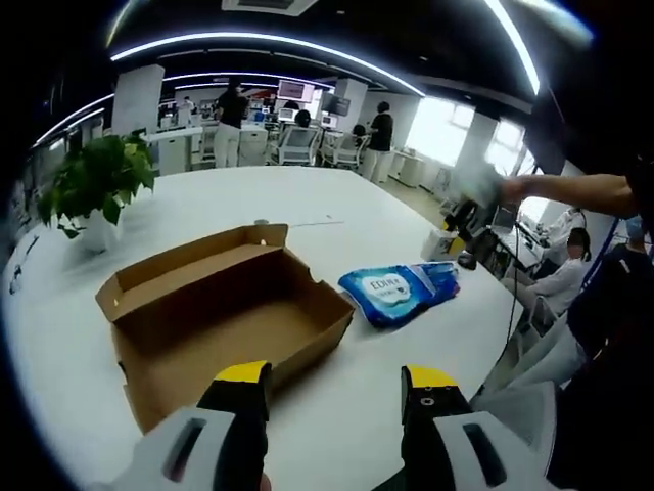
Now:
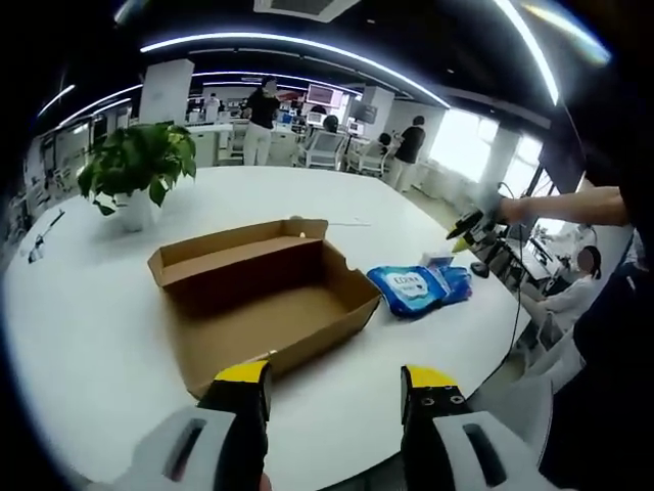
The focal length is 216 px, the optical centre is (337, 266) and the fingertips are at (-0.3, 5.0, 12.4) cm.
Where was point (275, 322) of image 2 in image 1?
[238, 349]
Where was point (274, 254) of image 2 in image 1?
[230, 269]
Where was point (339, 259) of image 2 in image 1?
[302, 269]
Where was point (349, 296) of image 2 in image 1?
[319, 311]
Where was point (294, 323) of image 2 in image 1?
[259, 348]
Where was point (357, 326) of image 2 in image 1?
[330, 345]
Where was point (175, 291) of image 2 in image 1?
[127, 324]
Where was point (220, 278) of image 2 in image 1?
[177, 303]
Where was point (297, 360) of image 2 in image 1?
[271, 388]
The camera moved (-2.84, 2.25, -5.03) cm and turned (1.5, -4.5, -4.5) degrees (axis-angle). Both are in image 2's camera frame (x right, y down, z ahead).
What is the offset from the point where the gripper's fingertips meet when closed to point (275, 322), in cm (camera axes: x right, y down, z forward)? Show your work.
Same point in image 1: (238, 349)
Lens distortion: too large to triangulate
Depth ≈ 33.2 cm
Right of the camera ≈ -10.0 cm
Down from the camera ≈ 9.1 cm
From the fingertips = (right, down, depth) − fingertips = (-10.0, 9.1, 33.2) − (-0.3, 5.0, 12.4) = (-9.7, 4.1, 20.8) cm
If I closed now, would that point be between the fingertips? no
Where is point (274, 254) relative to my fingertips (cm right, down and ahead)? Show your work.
Same point in image 1: (230, 269)
Lens distortion: too large to triangulate
Depth ≈ 34.0 cm
Right of the camera ≈ -10.2 cm
Down from the camera ≈ -2.0 cm
From the fingertips = (right, down, depth) − fingertips = (-10.2, -2.0, 34.0) − (-0.3, 5.0, 12.4) = (-9.9, -7.0, 21.6) cm
If I closed now, would that point be between the fingertips? no
